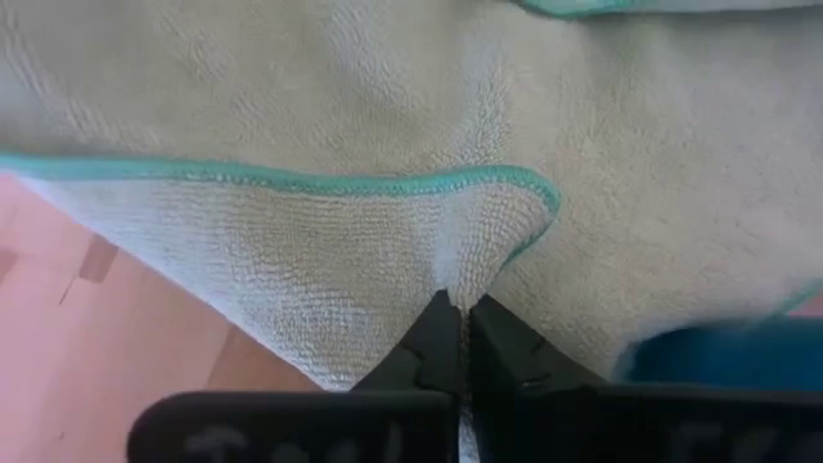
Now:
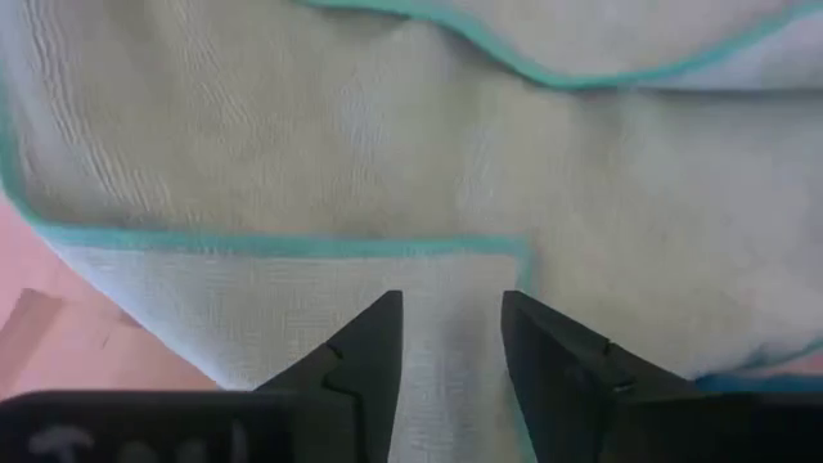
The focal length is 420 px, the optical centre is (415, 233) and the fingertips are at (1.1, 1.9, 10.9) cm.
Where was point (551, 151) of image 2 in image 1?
[559, 82]
